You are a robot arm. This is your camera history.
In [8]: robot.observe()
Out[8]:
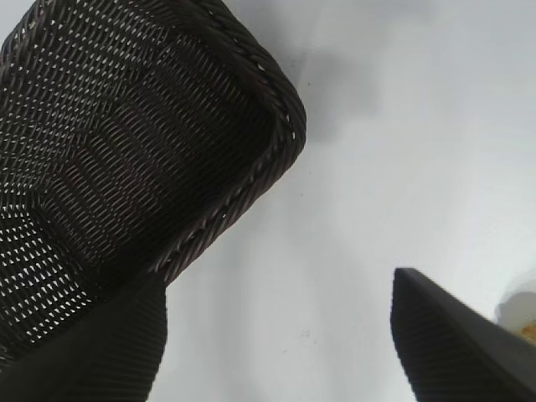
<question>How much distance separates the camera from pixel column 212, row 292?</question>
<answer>I'd estimate 358 millimetres.</answer>
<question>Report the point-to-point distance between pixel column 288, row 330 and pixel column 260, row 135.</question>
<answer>157 millimetres or so.</answer>
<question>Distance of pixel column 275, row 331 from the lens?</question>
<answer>I'd say 344 millimetres.</answer>
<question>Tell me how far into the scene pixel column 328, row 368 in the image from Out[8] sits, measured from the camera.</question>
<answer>It's roughly 332 millimetres from the lens.</answer>
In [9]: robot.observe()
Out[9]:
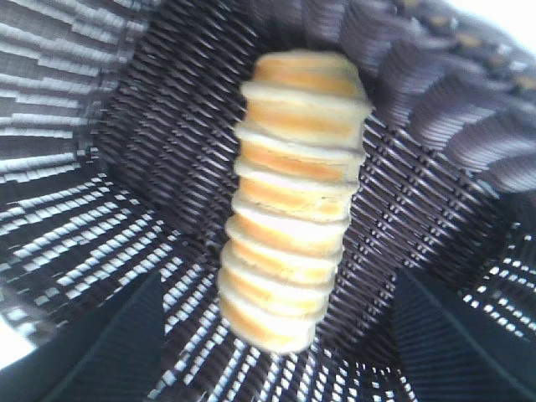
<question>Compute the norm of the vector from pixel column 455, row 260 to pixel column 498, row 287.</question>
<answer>Approximately 27 millimetres.</answer>
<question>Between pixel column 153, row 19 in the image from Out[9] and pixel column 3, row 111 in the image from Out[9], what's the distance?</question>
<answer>Roughly 97 millimetres.</answer>
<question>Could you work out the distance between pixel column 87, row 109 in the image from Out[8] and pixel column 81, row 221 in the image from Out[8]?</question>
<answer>100 millimetres or so.</answer>
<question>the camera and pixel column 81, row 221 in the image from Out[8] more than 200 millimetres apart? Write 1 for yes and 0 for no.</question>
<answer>1</answer>
